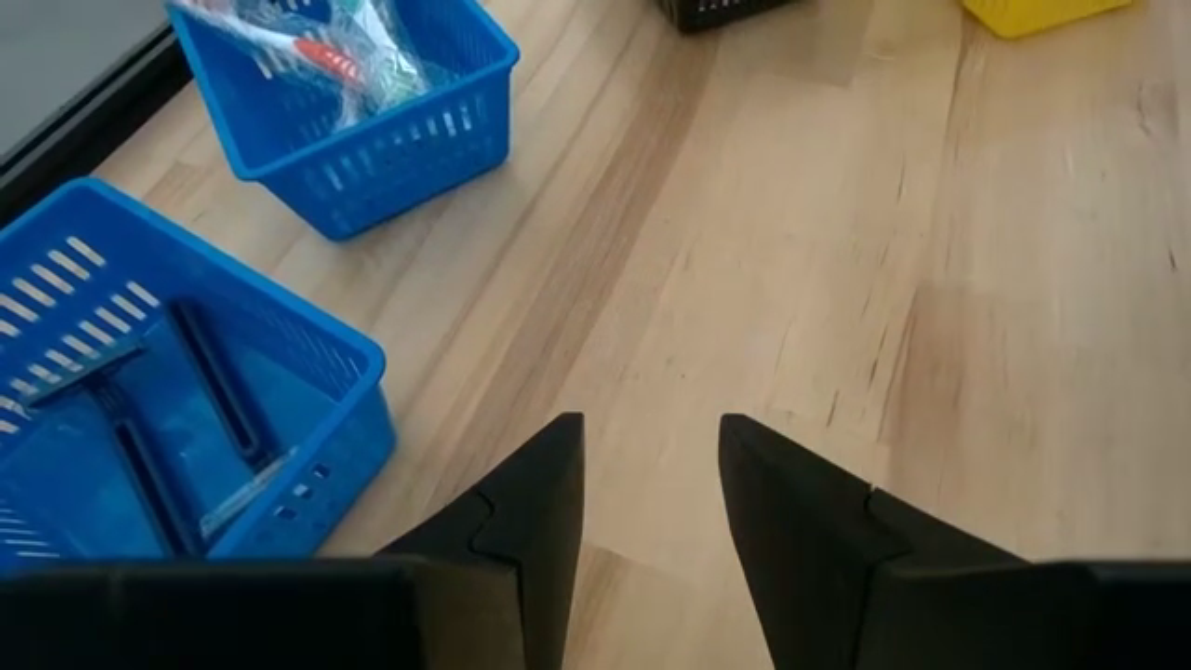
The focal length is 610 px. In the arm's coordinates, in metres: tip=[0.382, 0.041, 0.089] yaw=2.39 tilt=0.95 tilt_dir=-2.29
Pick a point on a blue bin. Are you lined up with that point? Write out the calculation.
Blue bin: at (354, 175)
Going straight down, the gripper lands at: (651, 574)
Offset right in the picture ~ -0.109 m
Offset up in the picture ~ 0.142 m
Picture right, in the arm's axes = (cos(yaw), sin(yaw)) = (cos(2.39), sin(2.39)) = (-0.731, 0.683)
Picture up, in the arm's axes = (-sin(yaw), cos(yaw)) = (-0.683, -0.731)
Move = offset right * picture right + offset up * picture up = -0.109 * (-0.731, 0.683) + 0.142 * (-0.683, -0.731) = (-0.017, -0.178) m
Goal = tip + move = (0.382, 0.041) + (-0.017, -0.178) = (0.365, -0.137) m
Distance to move = sqrt((-0.017)**2 + (-0.178)**2) = 0.179 m
Lined up (within 0.02 m)? 0.179 >= 0.02, so no
